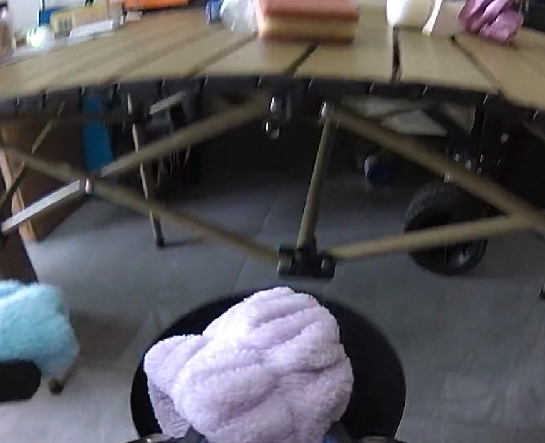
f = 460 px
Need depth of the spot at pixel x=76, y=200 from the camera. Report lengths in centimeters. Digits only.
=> 121
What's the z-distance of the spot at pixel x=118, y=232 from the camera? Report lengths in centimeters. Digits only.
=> 109
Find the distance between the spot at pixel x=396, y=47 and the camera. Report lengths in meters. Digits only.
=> 0.35
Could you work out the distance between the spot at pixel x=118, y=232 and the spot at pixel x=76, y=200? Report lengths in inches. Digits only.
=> 9
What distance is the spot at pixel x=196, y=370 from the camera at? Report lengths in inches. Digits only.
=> 5
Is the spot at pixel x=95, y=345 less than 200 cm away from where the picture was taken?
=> Yep.
